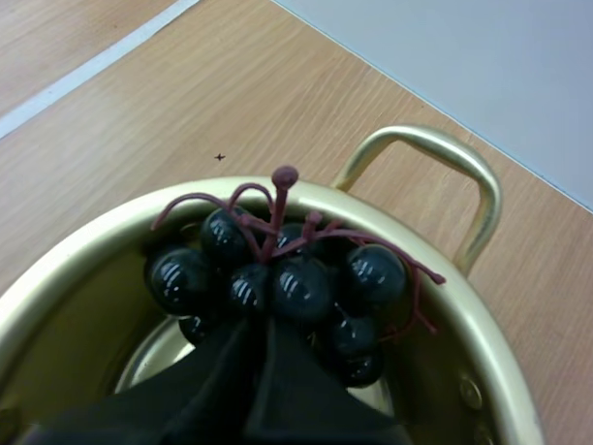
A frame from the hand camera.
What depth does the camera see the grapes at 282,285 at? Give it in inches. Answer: About 4.0 inches.
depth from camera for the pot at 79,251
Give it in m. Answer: About 0.116 meters.
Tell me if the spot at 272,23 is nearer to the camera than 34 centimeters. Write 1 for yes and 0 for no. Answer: 1
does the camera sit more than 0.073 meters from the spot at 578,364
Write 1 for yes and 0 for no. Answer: 1
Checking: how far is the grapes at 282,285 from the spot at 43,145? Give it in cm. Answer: About 18.6 centimeters.
